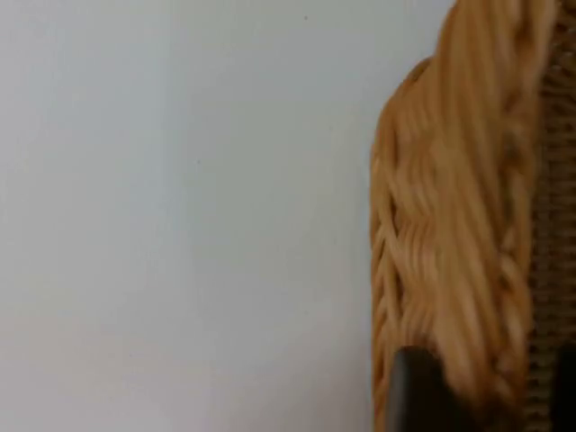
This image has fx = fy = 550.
- How far is the spot at pixel [76, 374] from where the picture was taken? Answer in a sentence.
- Seen from the camera, the spot at pixel [76, 374] lies at a depth of 145 mm.
- Distance between the spot at pixel [10, 337] and the spot at pixel [26, 58] please
Answer in a sentence.
- In the real scene, the spot at pixel [10, 337] and the spot at pixel [26, 58] are separated by 71 mm, point to point.
- Say the depth of the spot at pixel [176, 39]. Answer in a sentence.
- The spot at pixel [176, 39] lies at roughly 159 mm from the camera.
- Please compare the spot at pixel [310, 34] and the spot at pixel [10, 337] and say which is nearer to the camera. Answer in a sentence.
- Of the spot at pixel [310, 34] and the spot at pixel [10, 337], the one in front from the camera's view is the spot at pixel [10, 337].
- Depth of the spot at pixel [26, 58] from the viewer? Answer in a sentence.
- Seen from the camera, the spot at pixel [26, 58] lies at a depth of 143 mm.
